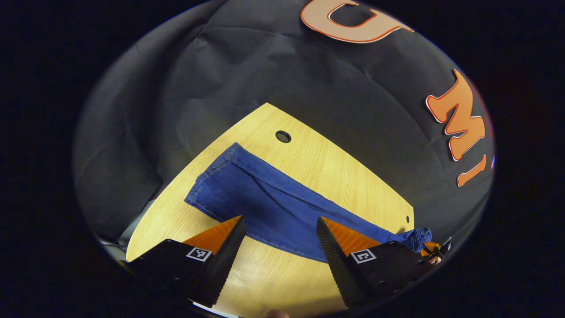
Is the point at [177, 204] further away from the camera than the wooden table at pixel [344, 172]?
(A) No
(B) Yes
(A) No
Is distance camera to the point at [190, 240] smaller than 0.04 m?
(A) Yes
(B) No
(B) No
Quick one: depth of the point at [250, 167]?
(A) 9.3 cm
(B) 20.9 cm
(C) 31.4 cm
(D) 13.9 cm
(C) 31.4 cm
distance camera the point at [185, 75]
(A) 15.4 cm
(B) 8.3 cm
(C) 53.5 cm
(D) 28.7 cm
(D) 28.7 cm
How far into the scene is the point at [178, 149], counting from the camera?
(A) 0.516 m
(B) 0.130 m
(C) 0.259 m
(A) 0.516 m
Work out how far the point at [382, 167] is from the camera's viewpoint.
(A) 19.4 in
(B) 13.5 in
(A) 19.4 in
